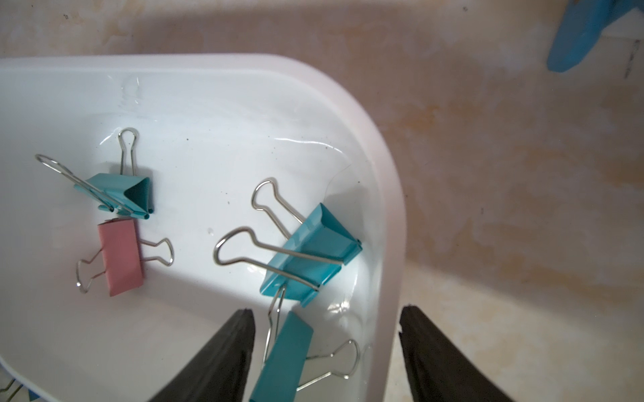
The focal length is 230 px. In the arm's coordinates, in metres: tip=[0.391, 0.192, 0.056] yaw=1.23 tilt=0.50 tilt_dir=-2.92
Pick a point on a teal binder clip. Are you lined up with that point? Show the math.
Teal binder clip: pixel (320, 246)
Where the gripper would land: (344, 282)
Gap right in the picture ≈ -0.012 m
Gap up in the picture ≈ 0.023 m
Picture right, in the arm's axes = (cos(yaw), sin(yaw)) = (cos(1.23), sin(1.23)) = (0.334, 0.942)
Picture up, in the arm's axes = (-sin(yaw), cos(yaw)) = (-0.942, 0.334)
Move = gap right × picture right + gap up × picture up = -0.012 × (0.334, 0.942) + 0.023 × (-0.942, 0.334) = (-0.026, -0.004) m
Goal = tip + move = (0.391, 0.192) + (-0.026, -0.004) = (0.365, 0.188) m
Distance to move = √((-0.026)² + (-0.004)²) = 0.026 m
Lined up (within 0.02 m)? 0.026 ≥ 0.02, so no
